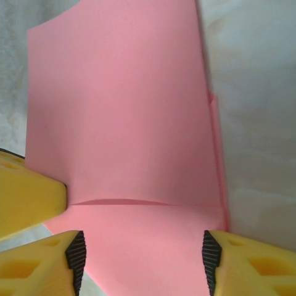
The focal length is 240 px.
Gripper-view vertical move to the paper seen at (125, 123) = Up
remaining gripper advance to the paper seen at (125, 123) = 5.7 cm
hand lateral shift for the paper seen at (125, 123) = Left 1.0 cm
